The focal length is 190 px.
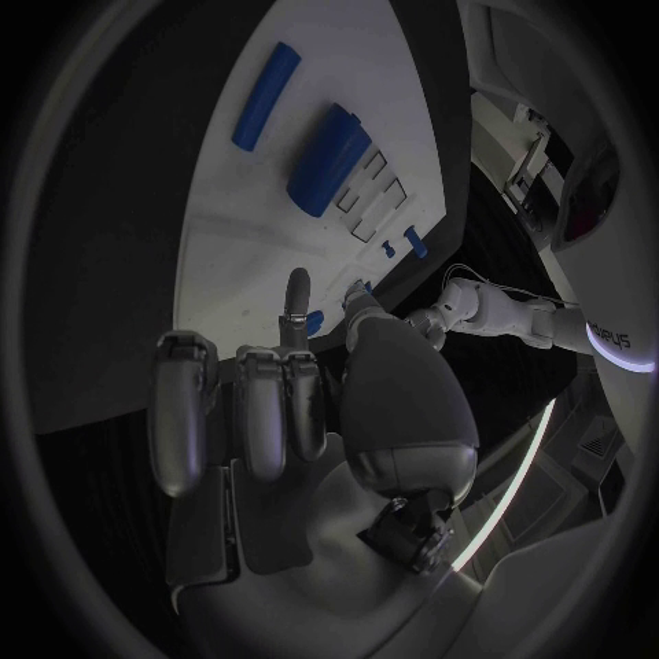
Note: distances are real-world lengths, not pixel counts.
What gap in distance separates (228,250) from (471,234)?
5.062 ft

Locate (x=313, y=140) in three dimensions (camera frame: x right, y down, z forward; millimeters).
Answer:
(-7, -95, 94)

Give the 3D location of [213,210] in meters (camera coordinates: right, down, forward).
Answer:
(-0.076, -0.065, 0.103)

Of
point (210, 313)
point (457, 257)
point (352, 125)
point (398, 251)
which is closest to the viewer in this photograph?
point (352, 125)

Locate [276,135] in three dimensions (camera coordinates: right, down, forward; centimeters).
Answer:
(-3.0, -9.7, 8.9)

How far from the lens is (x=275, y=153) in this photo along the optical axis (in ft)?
0.32

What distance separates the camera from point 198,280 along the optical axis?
0.411ft

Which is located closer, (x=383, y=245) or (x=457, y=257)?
(x=383, y=245)

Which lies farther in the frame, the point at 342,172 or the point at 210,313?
the point at 210,313

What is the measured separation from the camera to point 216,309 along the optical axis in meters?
0.17

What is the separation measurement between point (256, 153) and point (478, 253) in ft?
5.05

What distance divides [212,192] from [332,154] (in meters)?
0.08

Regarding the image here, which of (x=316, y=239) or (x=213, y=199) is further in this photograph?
(x=316, y=239)

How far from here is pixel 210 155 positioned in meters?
0.08

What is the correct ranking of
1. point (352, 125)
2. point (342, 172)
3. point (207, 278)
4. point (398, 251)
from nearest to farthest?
point (352, 125) < point (342, 172) < point (207, 278) < point (398, 251)

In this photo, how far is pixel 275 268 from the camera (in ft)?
0.57

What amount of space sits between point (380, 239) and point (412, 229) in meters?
0.06

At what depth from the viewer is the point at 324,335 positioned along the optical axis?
49.6 cm

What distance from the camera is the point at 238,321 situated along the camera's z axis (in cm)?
20.8

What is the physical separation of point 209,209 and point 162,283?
73mm

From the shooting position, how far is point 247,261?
0.479 feet

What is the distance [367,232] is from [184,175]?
17.9cm

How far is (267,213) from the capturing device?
13.3 cm
